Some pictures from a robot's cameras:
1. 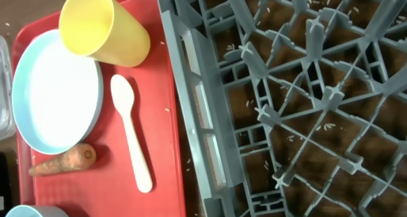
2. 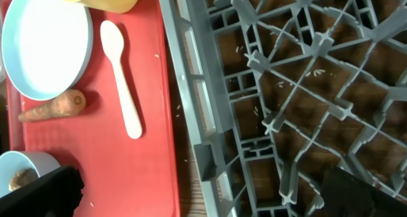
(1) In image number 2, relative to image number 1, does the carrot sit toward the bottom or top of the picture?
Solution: top
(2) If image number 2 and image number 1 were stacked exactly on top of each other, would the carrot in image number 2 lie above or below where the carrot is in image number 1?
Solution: above
